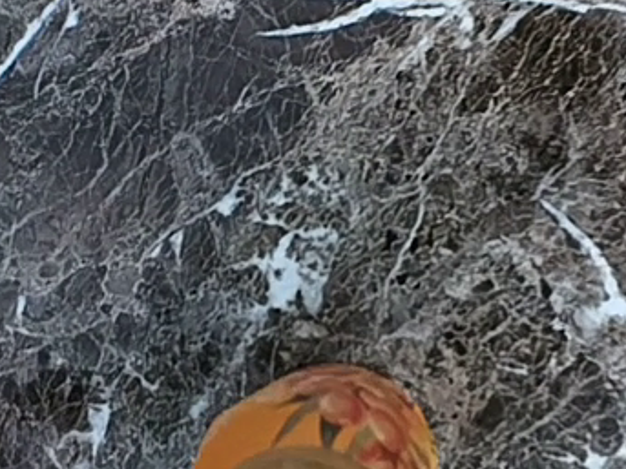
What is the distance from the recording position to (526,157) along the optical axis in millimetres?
218

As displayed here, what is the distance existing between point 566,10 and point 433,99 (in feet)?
0.228

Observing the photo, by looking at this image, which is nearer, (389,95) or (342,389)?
(342,389)

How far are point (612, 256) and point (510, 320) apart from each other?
4.6cm

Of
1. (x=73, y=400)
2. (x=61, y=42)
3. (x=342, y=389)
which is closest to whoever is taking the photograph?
(x=342, y=389)

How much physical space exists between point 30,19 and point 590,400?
0.907 feet

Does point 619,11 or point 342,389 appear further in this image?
point 619,11

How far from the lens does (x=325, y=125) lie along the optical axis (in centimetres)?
22.7

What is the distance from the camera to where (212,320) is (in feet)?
0.721

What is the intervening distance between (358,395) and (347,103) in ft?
0.404

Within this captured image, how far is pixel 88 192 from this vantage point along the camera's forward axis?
233 millimetres

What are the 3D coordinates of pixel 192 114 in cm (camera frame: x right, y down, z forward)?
(-4.6, -4.6, 23.3)

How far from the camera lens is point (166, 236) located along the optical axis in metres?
0.226

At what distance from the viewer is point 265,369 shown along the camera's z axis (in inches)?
8.48

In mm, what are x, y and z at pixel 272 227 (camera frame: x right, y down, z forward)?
(-14, -3, 223)

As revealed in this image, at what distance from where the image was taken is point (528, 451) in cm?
20.1

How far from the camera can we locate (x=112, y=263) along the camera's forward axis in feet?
0.745

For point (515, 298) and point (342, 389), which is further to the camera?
point (515, 298)

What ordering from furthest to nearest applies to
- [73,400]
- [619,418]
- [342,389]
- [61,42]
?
[61,42]
[73,400]
[619,418]
[342,389]

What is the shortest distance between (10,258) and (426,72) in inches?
6.96

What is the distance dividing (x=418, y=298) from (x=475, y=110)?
0.238ft

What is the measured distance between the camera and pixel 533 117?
22.0 centimetres

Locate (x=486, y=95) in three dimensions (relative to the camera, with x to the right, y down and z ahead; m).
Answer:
(0.063, -0.052, 0.223)
